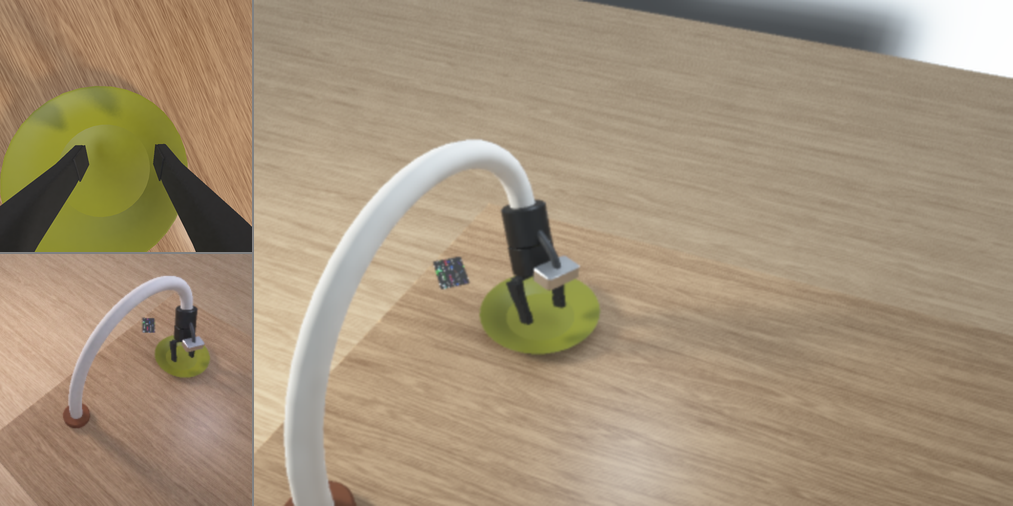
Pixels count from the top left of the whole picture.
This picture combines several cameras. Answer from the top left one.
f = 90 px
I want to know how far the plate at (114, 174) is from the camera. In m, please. Roughly 0.124 m.
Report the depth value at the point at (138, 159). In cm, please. The camera is 12.8 cm from the point at (138, 159).
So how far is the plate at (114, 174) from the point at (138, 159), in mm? Approximately 38 mm.
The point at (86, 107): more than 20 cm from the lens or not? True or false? false
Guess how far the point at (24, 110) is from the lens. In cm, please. Looks like 11.7 cm.
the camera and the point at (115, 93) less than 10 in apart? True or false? true
